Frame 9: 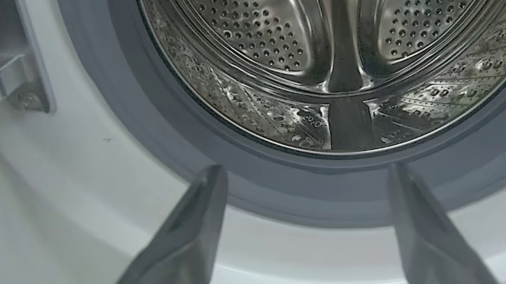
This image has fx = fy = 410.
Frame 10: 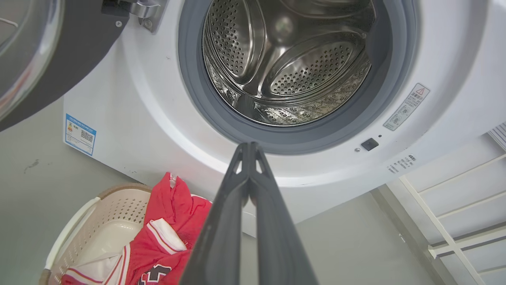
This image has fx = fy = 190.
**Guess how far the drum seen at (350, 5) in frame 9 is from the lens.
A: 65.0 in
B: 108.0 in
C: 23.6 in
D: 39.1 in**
C

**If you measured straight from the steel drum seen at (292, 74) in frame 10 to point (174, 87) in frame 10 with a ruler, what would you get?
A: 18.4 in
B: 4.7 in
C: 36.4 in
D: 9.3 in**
A

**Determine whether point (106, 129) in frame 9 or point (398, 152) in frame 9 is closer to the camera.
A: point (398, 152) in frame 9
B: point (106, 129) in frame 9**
B

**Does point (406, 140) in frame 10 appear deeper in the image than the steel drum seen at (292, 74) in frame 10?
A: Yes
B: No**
B

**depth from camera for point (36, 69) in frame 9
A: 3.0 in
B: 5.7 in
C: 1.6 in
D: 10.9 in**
D

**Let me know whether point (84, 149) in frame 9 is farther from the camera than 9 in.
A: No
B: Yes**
B

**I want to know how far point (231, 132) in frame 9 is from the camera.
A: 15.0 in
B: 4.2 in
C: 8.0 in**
A

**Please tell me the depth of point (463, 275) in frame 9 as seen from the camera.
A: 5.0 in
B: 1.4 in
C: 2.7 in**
C

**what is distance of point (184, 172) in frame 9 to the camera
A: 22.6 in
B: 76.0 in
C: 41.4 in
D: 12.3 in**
D

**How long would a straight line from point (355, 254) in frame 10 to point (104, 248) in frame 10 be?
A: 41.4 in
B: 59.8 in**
A

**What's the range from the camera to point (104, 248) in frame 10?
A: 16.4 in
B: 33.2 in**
A

